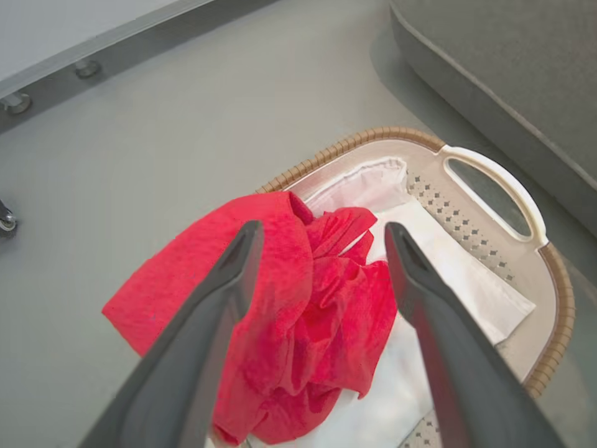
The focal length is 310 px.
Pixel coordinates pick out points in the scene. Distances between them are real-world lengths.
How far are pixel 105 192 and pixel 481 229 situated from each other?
17.96 inches

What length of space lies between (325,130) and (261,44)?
0.210 meters

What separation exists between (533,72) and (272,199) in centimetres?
29.8

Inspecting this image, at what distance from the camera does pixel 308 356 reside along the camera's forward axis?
0.220 metres

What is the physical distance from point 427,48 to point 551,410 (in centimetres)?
46.1

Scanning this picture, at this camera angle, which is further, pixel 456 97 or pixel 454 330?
pixel 456 97

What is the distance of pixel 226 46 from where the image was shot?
509mm

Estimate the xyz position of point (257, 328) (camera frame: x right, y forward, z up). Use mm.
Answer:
(-25, 189, -64)

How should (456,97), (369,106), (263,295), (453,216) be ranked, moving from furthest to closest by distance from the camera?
(369,106) > (456,97) > (453,216) > (263,295)

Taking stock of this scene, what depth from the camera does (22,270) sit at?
14.72 inches

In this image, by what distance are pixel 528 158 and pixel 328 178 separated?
26.3cm

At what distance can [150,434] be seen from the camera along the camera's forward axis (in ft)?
0.170

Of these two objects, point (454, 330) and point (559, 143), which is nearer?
point (454, 330)

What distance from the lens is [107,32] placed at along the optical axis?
41.0 centimetres

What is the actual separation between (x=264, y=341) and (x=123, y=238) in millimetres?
284

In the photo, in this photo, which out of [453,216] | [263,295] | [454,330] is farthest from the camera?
[453,216]

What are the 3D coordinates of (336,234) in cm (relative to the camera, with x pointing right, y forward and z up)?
(3.0, 23.8, -0.8)

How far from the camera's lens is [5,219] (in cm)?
37.2

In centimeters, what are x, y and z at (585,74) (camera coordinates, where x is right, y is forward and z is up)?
(26.1, 24.4, 13.6)

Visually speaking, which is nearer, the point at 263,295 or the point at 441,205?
the point at 263,295

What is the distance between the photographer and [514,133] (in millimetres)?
338

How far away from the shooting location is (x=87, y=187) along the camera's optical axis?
414mm

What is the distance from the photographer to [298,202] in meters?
0.232
